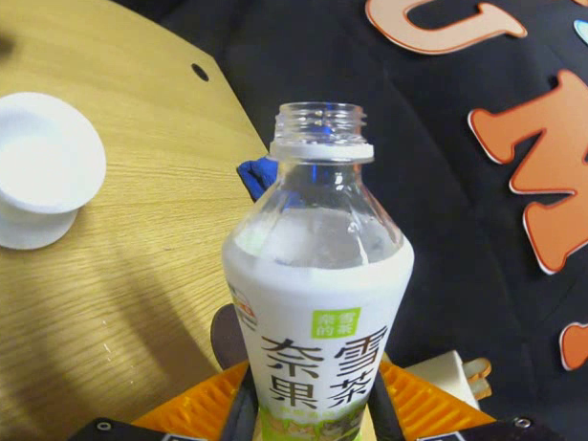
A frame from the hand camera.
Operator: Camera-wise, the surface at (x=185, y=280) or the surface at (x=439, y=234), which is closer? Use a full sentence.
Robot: Between the surface at (x=185, y=280) and the surface at (x=439, y=234), the one more in the foreground is the surface at (x=185, y=280).
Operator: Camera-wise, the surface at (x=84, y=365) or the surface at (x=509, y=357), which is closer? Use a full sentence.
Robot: Between the surface at (x=84, y=365) and the surface at (x=509, y=357), the one more in the foreground is the surface at (x=84, y=365).
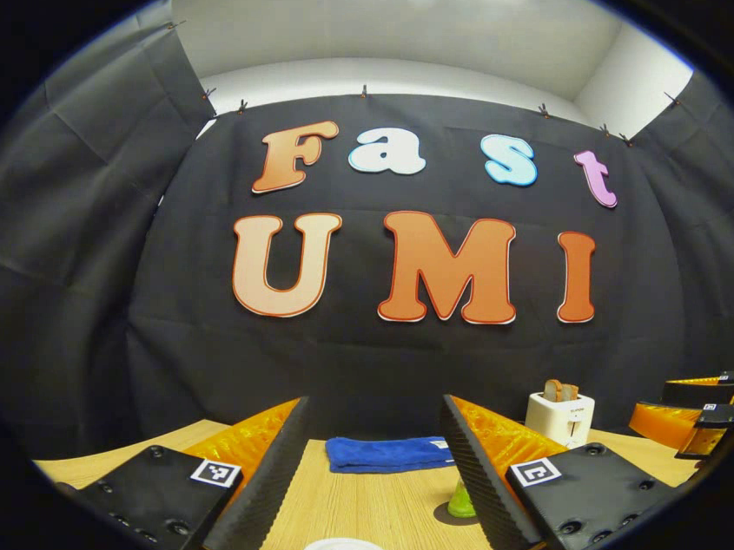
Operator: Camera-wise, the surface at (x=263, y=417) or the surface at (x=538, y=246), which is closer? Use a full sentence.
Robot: Between the surface at (x=263, y=417) and the surface at (x=538, y=246), the one more in the foreground is the surface at (x=263, y=417).
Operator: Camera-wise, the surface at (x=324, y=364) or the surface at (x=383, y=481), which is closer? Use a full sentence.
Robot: Between the surface at (x=324, y=364) and the surface at (x=383, y=481), the one more in the foreground is the surface at (x=383, y=481).
